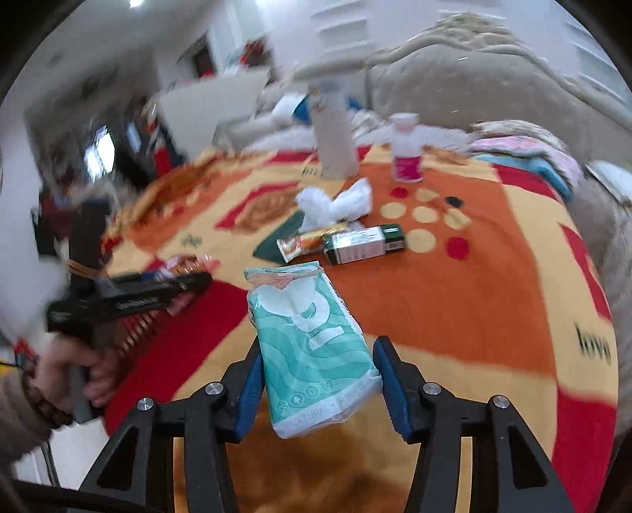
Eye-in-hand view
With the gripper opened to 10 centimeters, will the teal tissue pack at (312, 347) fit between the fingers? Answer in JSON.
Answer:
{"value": true}
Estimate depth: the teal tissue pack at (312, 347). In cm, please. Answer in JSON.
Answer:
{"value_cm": 10.5}
